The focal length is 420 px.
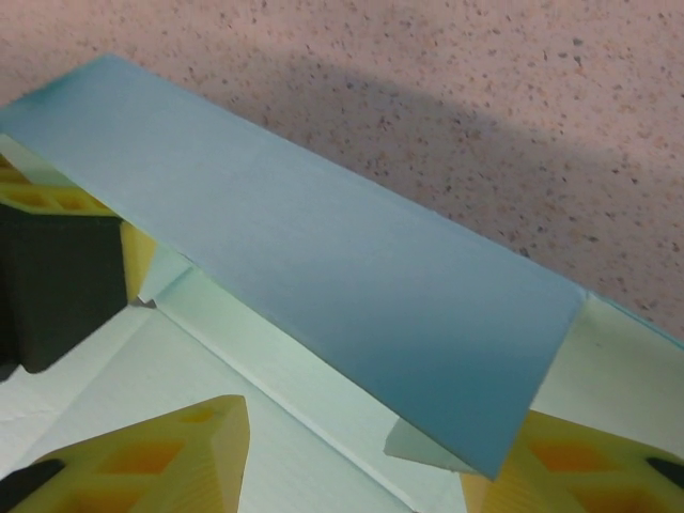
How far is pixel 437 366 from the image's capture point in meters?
0.069

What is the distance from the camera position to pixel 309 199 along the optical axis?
0.090 m

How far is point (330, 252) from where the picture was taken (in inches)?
3.26

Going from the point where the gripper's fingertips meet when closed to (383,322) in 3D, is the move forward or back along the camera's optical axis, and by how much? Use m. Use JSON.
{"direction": "back", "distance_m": 0.019}

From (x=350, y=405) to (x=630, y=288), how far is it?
12.6 cm

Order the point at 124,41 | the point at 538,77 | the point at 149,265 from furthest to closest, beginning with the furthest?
the point at 124,41, the point at 538,77, the point at 149,265

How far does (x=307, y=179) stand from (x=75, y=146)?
0.204ft

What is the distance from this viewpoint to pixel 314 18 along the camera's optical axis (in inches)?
9.16

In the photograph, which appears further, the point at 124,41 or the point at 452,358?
the point at 124,41

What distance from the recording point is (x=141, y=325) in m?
0.206

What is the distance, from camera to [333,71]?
0.731ft

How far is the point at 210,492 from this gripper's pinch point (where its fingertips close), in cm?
3.3

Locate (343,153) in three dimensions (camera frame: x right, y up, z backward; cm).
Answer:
(0.0, 5.4, -21.2)

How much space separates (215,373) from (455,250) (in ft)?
0.490

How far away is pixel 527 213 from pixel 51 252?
7.04 inches

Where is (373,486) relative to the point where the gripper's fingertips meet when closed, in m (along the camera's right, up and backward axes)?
(0.011, -0.057, -0.076)

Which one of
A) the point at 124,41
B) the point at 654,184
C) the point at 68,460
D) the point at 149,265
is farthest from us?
the point at 124,41

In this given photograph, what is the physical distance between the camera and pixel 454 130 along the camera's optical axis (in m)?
0.201

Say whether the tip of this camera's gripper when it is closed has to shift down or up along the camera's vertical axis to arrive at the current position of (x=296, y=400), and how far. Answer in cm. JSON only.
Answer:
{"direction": "down", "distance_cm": 2.7}

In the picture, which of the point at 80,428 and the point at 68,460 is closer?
the point at 68,460

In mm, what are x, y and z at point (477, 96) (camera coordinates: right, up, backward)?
(65, 80, -202)

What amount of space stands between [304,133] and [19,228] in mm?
142

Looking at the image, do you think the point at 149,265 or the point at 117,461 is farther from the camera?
the point at 149,265

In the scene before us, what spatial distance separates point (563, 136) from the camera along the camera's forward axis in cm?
18.9

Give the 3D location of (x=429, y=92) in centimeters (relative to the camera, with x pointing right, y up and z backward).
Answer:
(4.3, 8.4, -20.8)

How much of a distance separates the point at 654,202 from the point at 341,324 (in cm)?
16.9

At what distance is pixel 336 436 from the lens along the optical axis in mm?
177
